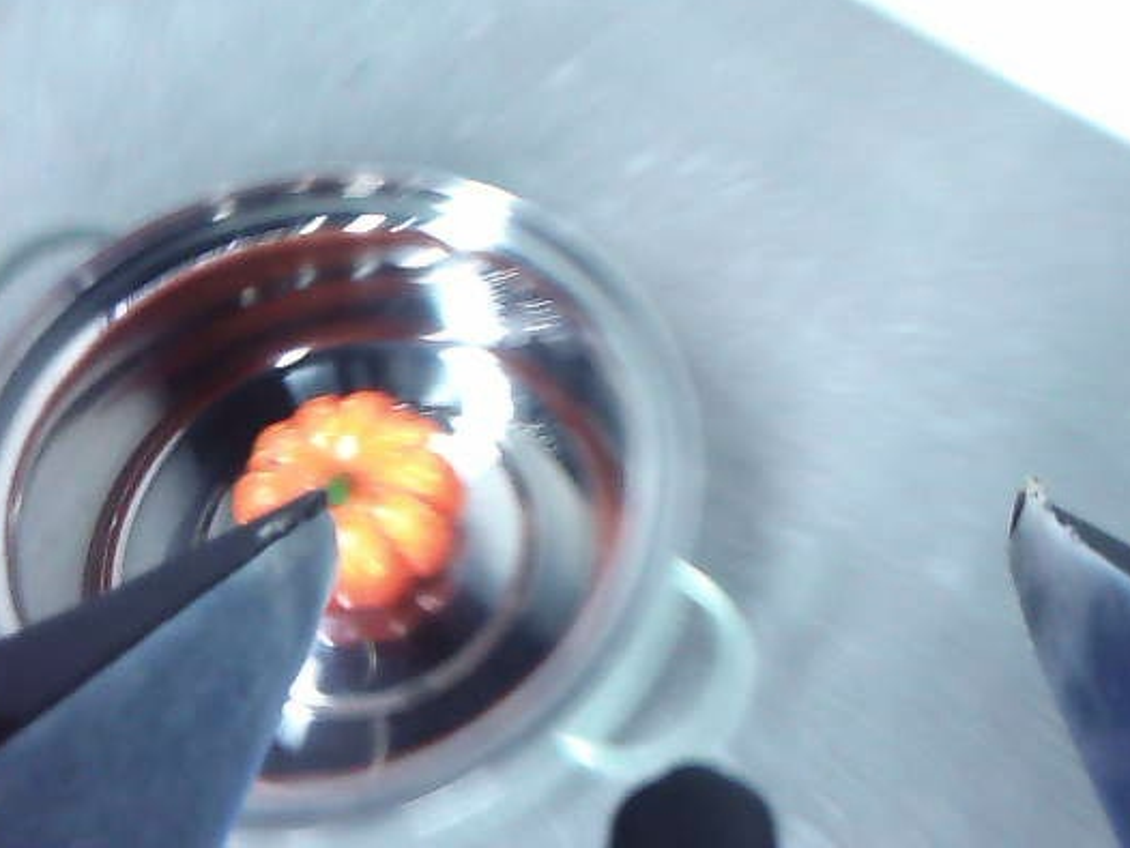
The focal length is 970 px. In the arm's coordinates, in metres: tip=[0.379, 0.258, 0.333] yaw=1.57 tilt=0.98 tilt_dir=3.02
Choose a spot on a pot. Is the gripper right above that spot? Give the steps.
Pot: at (437, 295)
Going straight down, the gripper lands at: (558, 775)
Error right in the picture ≈ -0.062 m
Error up in the picture ≈ 0.182 m
Picture right, in the arm's axes = (cos(yaw), sin(yaw)) = (cos(1.57), sin(1.57)) = (0.001, 1.000)
Picture up, in the arm's axes = (-sin(yaw), cos(yaw)) = (-1.000, 0.001)
Move = error right · picture right + error up · picture up = -0.062 · (0.001, 1.000) + 0.182 · (-1.000, 0.001) = (-0.182, -0.062) m
Goal = tip + move = (0.379, 0.258) + (-0.182, -0.062) = (0.197, 0.196) m
Length of the move = √((-0.182)² + (-0.062)²) = 0.192 m
Lined up (within 0.02 m)? 0.192 ≥ 0.02, so no
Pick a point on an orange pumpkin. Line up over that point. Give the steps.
Orange pumpkin: at (361, 449)
Going straight down, the gripper lands at: (558, 775)
Error right in the picture ≈ -0.077 m
Error up in the picture ≈ 0.105 m
Picture right, in the arm's axes = (cos(yaw), sin(yaw)) = (cos(1.57), sin(1.57)) = (0.001, 1.000)
Picture up, in the arm's axes = (-sin(yaw), cos(yaw)) = (-1.000, 0.001)
Move = error right · picture right + error up · picture up = -0.077 · (0.001, 1.000) + 0.105 · (-1.000, 0.001) = (-0.105, -0.077) m
Goal = tip + move = (0.379, 0.258) + (-0.105, -0.077) = (0.274, 0.181) m
Length of the move = √((-0.105)² + (-0.077)²) = 0.130 m
Lined up already (within 0.02 m)? 0.130 ≥ 0.02, so no
